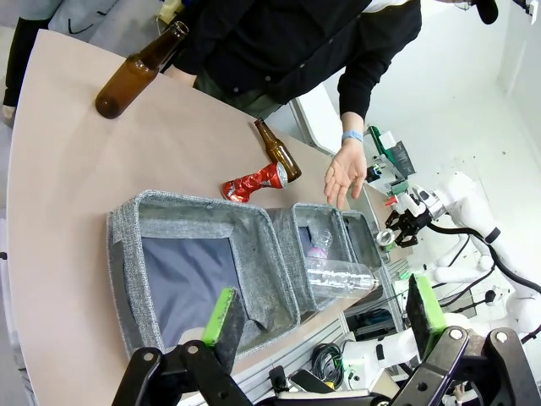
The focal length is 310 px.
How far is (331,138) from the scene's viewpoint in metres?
1.477

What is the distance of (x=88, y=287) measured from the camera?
31.8cm

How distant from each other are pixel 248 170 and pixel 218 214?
0.239m

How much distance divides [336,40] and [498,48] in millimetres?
2847

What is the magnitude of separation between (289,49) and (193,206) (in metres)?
0.476

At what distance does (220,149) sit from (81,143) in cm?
32.5

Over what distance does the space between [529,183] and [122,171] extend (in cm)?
351.4

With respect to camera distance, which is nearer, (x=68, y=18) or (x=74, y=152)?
(x=74, y=152)

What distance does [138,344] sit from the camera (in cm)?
31.4

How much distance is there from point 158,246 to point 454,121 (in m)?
3.541

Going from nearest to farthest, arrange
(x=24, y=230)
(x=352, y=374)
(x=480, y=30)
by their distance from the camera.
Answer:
(x=24, y=230) < (x=352, y=374) < (x=480, y=30)

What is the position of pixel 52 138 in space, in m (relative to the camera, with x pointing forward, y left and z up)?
(0.338, 0.298, 0.095)

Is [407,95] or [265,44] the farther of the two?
[407,95]

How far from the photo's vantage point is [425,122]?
10.345 feet

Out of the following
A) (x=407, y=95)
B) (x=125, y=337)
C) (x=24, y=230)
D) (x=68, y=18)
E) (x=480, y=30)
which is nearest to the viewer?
(x=24, y=230)

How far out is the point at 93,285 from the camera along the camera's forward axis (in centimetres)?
32.5

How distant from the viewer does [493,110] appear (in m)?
2.684

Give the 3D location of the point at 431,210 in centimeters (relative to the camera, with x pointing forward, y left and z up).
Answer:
(85.3, -49.4, -0.8)

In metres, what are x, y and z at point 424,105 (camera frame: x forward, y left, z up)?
(2.959, -1.701, 1.126)

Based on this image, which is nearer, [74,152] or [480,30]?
[74,152]

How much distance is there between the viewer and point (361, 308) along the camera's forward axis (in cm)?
201.2

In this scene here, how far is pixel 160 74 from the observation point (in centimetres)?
57.4

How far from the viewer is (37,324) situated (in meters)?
0.246
